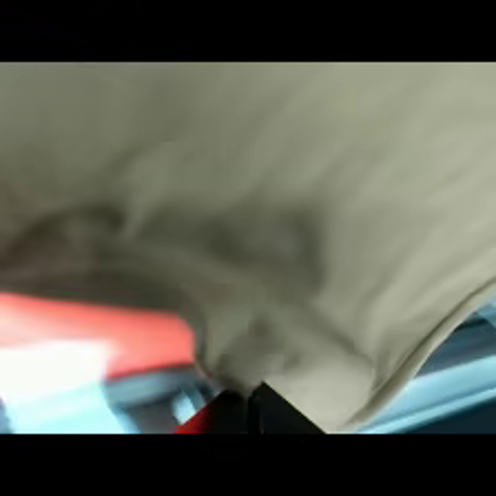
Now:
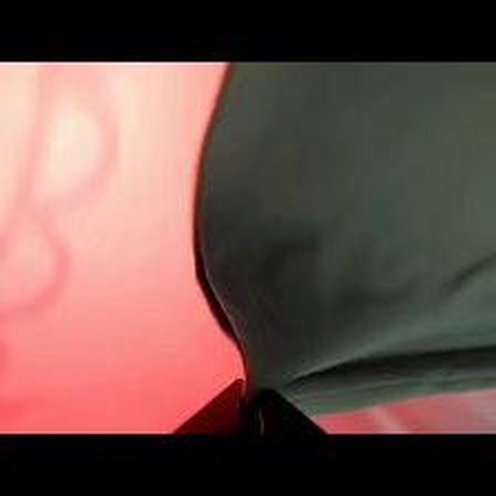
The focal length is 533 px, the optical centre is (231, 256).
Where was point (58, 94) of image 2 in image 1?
out of view
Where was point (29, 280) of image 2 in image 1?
out of view
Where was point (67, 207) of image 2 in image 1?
out of view
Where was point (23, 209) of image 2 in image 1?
out of view
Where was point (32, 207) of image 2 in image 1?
out of view
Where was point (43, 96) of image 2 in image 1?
out of view
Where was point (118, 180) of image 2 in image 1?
out of view
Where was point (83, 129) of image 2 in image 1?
out of view
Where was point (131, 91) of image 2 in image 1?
out of view
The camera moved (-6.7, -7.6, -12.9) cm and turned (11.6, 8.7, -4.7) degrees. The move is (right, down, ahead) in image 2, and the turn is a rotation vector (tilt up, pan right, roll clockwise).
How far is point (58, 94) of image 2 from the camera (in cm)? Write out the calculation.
Match in image 1: out of view, so can't triangulate
Depth by eye ≈ 17.6 cm
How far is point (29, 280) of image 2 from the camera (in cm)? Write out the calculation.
Match in image 1: out of view, so can't triangulate
Depth by eye ≈ 20.3 cm
